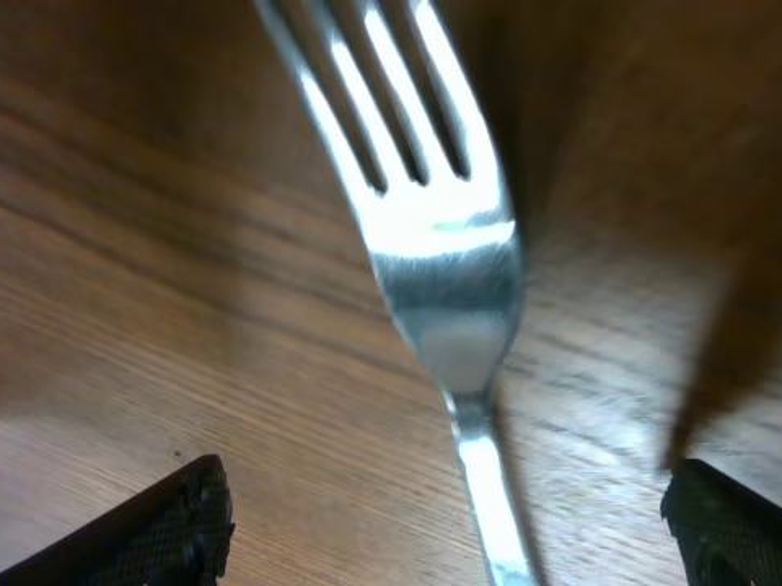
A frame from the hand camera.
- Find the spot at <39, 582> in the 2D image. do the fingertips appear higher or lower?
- Higher.
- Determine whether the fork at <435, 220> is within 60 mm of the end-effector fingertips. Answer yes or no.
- Yes.
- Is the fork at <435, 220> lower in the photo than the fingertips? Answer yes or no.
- No.
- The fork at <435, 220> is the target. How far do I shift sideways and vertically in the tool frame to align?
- Left: 2 mm, up: 45 mm.
